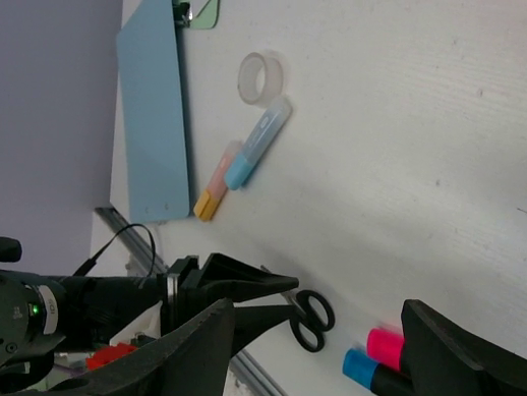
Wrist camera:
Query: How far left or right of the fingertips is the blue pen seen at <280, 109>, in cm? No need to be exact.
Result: 4 centimeters to the left to line up with the blue pen seen at <280, 109>.
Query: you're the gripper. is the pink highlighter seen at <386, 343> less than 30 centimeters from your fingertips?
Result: Yes
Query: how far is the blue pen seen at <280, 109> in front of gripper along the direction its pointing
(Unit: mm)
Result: Approx. 270 millimeters.
